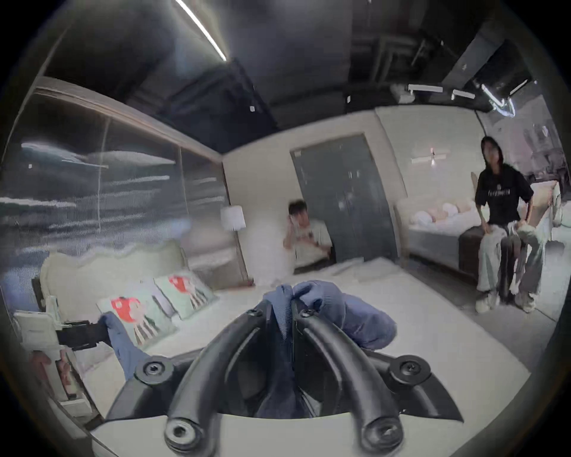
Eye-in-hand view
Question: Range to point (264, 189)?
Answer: ~304.5 centimetres.

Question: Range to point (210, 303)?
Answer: ~120.2 centimetres.

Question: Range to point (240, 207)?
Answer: ~243.5 centimetres.

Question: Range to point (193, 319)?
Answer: ~94.4 centimetres.

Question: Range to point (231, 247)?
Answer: ~281.4 centimetres.

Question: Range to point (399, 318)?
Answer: ~49.7 centimetres.

